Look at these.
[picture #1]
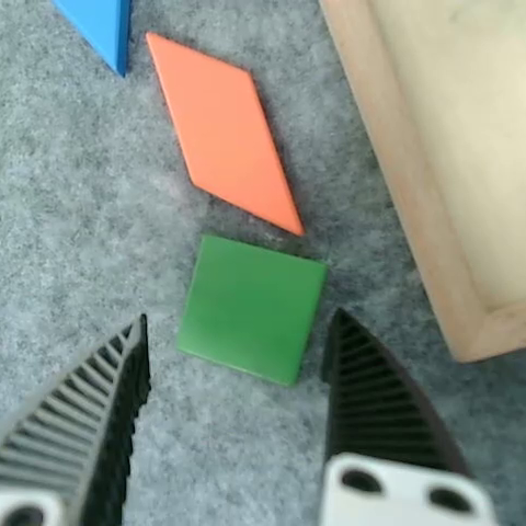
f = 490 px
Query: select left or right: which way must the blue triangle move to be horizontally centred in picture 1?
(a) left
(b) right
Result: b
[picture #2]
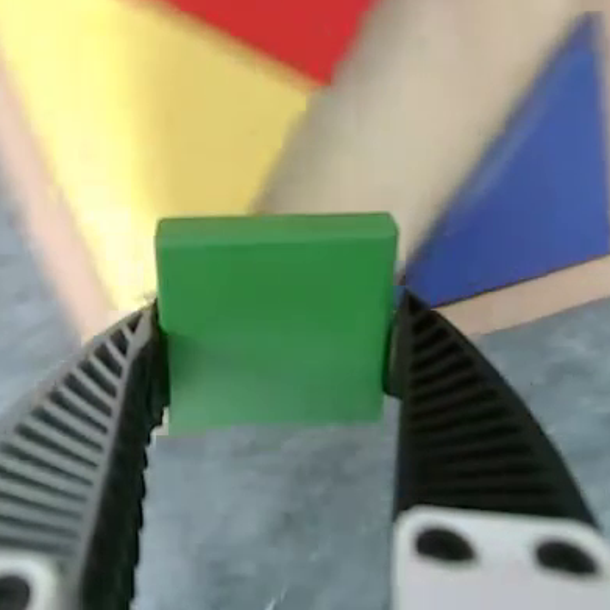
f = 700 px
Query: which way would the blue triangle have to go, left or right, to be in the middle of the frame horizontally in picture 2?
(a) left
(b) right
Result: a
